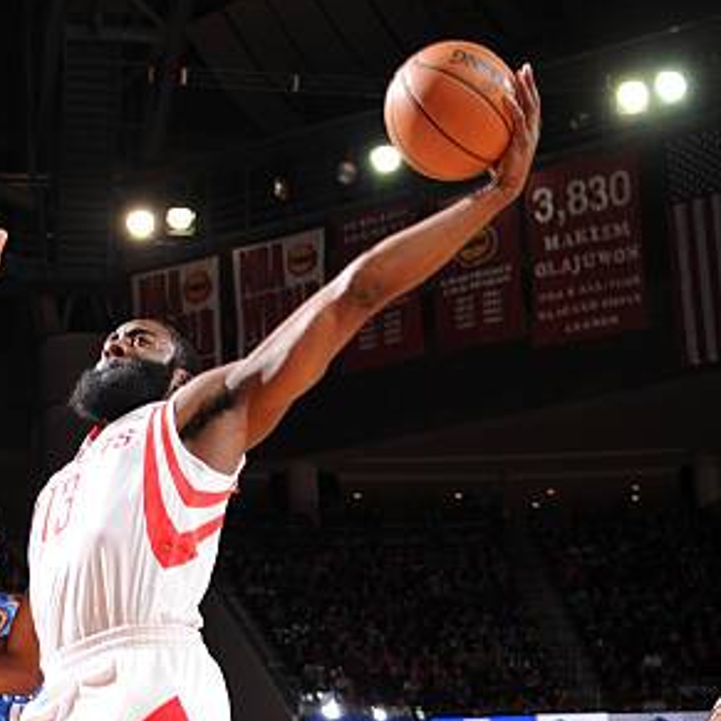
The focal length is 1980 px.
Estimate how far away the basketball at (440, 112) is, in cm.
365.2
